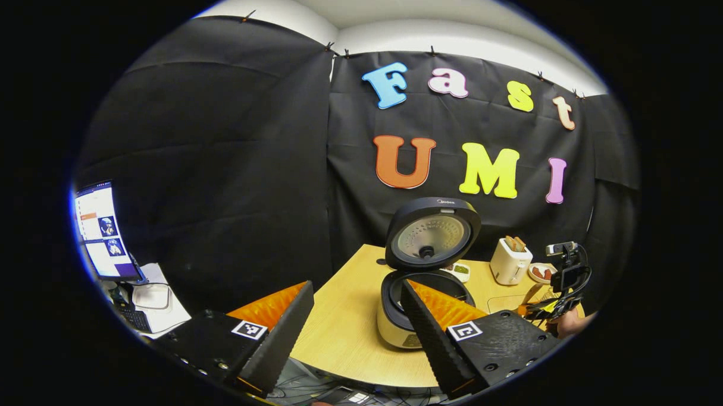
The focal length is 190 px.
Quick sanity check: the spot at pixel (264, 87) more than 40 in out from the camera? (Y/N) N
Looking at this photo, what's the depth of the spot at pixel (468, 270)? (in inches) Close to 26.9 in.
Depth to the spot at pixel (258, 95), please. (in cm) I'd say 58.2 cm.
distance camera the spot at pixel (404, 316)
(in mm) Its depth is about 320 mm.
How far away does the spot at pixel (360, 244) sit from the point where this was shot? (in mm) The depth is 1087 mm.
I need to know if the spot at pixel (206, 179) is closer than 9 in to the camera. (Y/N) N
